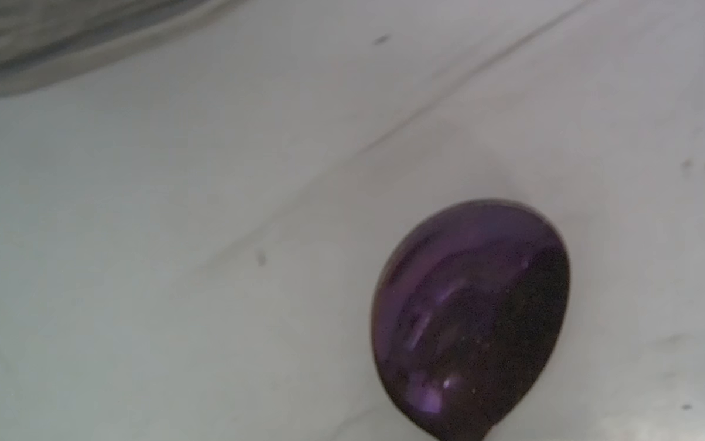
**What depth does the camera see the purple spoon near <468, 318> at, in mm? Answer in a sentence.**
The range from the camera to the purple spoon near <468, 318> is 77 mm.

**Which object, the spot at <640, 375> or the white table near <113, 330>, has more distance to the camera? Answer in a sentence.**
Between the spot at <640, 375> and the white table near <113, 330>, the one lying at greater depth is the white table near <113, 330>.

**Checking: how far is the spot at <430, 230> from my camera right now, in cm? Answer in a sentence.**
The spot at <430, 230> appears at a camera distance of 7.9 cm.

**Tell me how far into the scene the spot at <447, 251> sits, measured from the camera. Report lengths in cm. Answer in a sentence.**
From where the picture was taken, the spot at <447, 251> is about 7.7 cm away.

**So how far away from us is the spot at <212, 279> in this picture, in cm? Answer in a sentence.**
Relative to the camera, the spot at <212, 279> sits at a depth of 9.9 cm.

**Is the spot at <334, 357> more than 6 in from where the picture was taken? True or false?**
false

